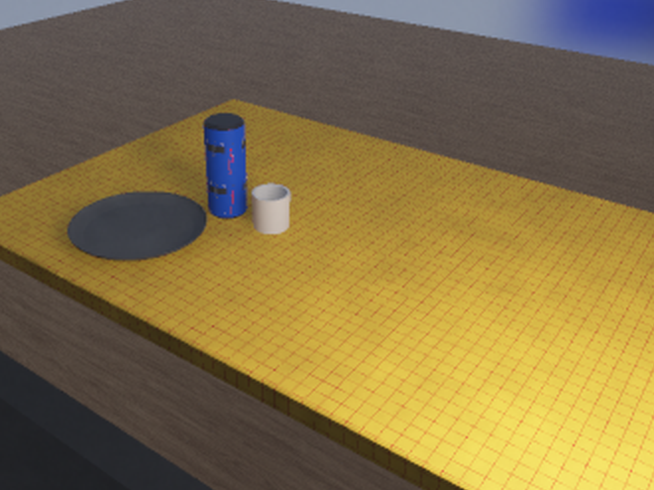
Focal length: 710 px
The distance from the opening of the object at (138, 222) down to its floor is 1.0 centimeters.
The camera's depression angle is 31 deg.
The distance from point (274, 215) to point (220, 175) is 8.8 centimeters.
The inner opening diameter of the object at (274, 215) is 4.3 centimeters.
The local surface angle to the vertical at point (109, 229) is 90 deg.
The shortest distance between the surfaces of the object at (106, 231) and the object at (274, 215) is 6.0 centimeters.
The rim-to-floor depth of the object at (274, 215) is 4.6 centimeters.
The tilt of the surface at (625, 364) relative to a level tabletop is 0 deg.
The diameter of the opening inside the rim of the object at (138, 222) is 17.6 centimeters.
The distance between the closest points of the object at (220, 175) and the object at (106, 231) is 1.0 centimeters.
